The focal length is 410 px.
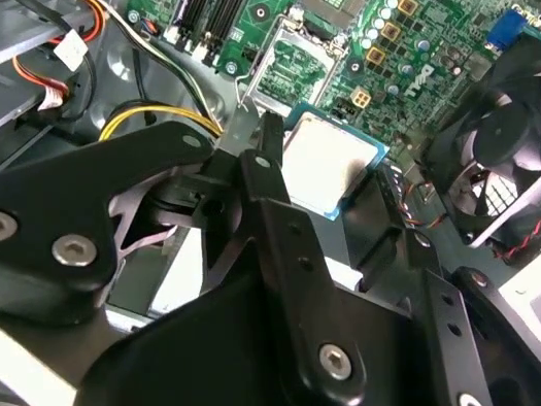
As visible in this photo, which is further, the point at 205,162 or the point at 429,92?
the point at 429,92

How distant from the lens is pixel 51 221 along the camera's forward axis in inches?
2.75

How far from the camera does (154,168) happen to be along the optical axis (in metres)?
0.093

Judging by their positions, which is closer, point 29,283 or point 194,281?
point 29,283

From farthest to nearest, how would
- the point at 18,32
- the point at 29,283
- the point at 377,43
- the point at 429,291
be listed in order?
the point at 377,43 → the point at 18,32 → the point at 429,291 → the point at 29,283

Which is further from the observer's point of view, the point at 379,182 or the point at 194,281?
the point at 194,281

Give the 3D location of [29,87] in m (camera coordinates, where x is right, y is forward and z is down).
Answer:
(-0.146, 0.249, -0.070)

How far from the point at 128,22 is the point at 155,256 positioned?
0.158 m

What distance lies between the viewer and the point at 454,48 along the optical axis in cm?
26.9

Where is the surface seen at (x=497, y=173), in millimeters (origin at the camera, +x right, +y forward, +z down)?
(118, 205, -15)

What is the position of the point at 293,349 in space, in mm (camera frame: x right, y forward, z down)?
(4, 63, 23)

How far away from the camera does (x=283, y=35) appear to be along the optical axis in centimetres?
26.8

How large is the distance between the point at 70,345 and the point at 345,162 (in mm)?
106

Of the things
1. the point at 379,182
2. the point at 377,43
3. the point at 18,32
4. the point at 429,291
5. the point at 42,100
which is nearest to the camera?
the point at 429,291

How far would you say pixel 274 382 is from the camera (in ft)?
0.210

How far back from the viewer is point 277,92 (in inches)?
11.76

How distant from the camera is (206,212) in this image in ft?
0.362

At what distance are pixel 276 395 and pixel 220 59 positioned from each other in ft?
0.864

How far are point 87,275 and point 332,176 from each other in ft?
0.330

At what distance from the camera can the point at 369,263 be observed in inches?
5.07

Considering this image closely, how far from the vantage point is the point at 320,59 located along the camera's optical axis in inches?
10.91

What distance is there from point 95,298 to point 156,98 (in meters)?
0.276
